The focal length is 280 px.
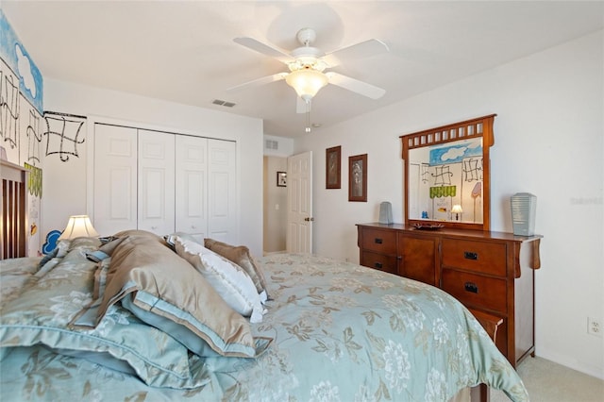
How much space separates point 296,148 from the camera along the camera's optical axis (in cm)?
524

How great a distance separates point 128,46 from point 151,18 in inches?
19.3

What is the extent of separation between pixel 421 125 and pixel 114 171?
3.49m

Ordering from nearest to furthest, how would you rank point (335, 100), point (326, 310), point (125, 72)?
point (326, 310) < point (125, 72) < point (335, 100)

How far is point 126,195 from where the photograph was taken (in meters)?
3.26

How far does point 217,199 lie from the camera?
384 cm

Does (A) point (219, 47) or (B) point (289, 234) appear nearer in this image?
(A) point (219, 47)

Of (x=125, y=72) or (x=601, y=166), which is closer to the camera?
(x=601, y=166)

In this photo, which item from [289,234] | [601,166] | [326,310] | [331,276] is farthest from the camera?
[289,234]

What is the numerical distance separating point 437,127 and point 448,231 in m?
1.14

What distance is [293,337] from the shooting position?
39.2 inches

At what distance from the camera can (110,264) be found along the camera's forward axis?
101 centimetres

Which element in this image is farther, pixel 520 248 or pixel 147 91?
pixel 147 91

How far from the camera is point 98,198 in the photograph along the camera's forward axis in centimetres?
310

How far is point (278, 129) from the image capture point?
15.3ft

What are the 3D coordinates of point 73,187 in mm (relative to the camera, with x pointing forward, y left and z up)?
(2975, 2389, 143)

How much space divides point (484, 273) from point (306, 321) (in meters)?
1.77

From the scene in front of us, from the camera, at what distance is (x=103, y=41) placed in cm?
215

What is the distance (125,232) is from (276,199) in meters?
4.95

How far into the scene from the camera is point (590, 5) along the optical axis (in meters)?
1.77

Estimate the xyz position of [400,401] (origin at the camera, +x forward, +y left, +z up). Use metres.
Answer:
(1.08, -0.37, -0.76)

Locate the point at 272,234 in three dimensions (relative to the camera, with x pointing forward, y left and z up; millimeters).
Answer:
(6457, 674, -759)

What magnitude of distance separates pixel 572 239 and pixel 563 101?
107 cm
